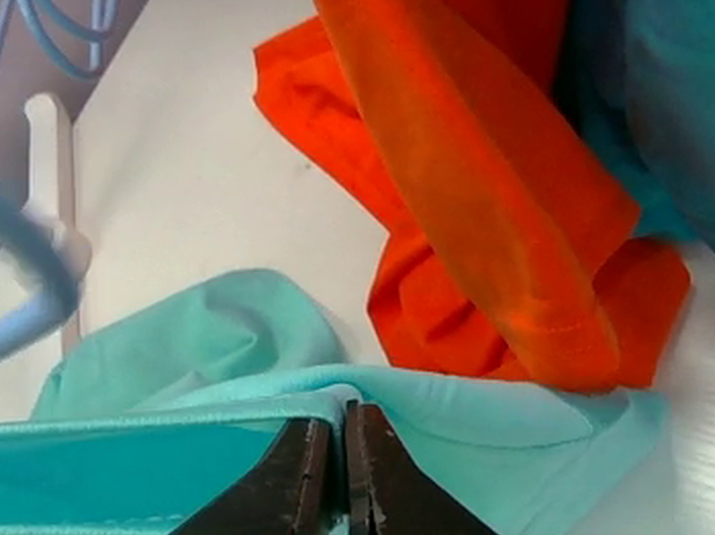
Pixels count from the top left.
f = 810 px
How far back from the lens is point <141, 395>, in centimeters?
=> 46.7 centimeters
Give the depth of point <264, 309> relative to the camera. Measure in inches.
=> 18.8 inches
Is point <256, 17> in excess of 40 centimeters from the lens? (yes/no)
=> yes
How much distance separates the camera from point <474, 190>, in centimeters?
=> 21.7 centimeters
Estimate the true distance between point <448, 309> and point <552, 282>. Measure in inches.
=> 7.4 inches
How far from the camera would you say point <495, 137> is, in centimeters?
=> 22.3 centimeters
